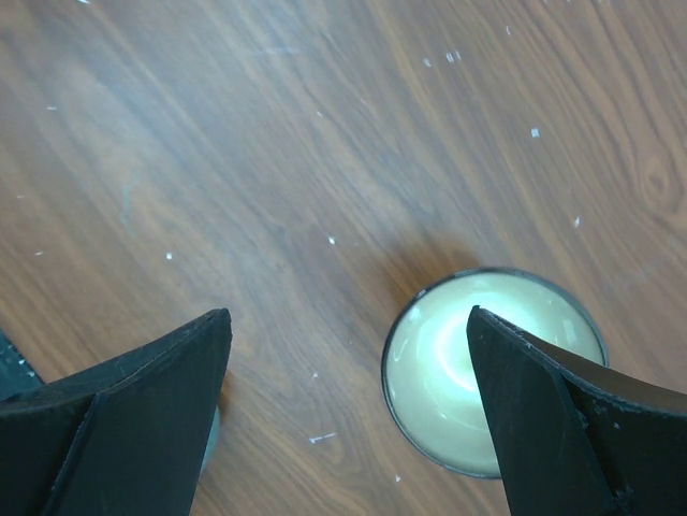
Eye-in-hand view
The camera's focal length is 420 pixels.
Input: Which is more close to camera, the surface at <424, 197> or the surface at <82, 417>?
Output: The surface at <82, 417>.
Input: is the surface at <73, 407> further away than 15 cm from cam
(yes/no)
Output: No.
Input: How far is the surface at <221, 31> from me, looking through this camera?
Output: 33.6 cm.
